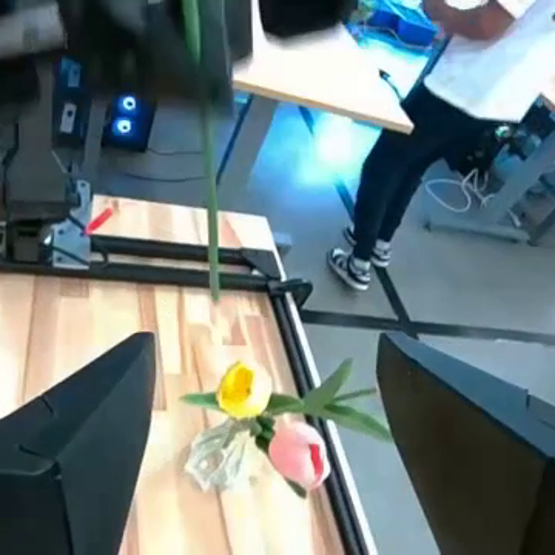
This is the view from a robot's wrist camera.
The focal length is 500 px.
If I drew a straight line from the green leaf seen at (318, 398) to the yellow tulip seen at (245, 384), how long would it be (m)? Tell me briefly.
~0.130 m
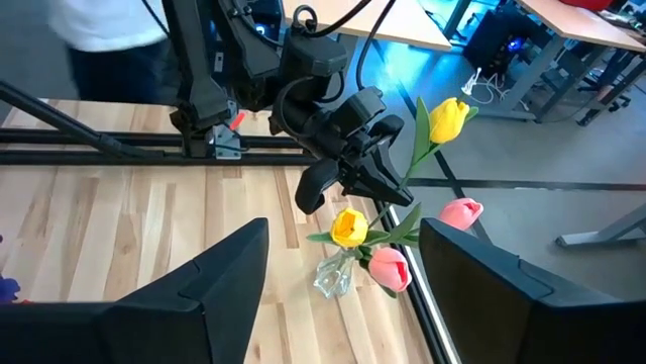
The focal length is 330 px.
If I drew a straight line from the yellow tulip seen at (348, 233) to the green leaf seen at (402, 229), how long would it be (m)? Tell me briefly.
~0.131 m
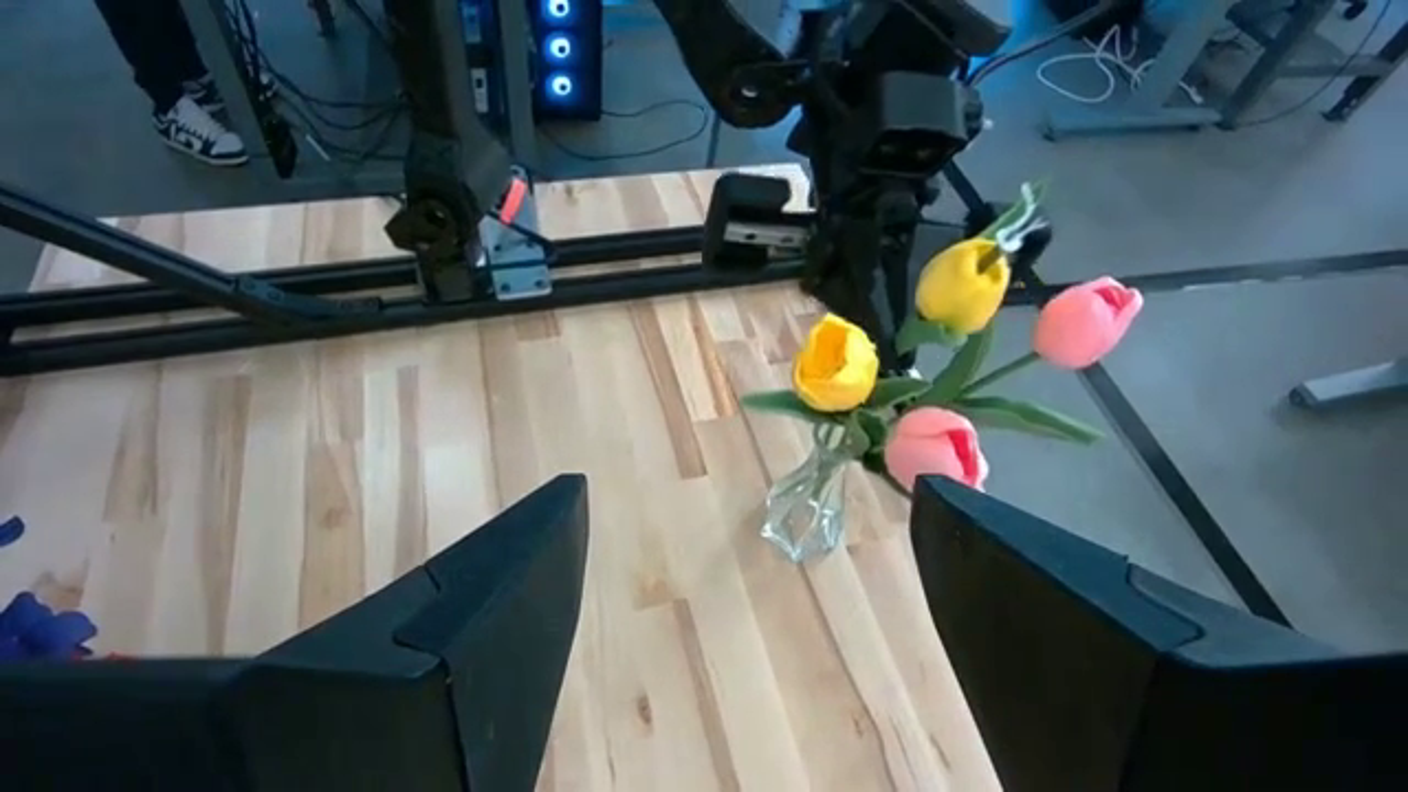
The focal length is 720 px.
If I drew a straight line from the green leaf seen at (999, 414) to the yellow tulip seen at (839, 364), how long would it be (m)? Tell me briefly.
~0.114 m
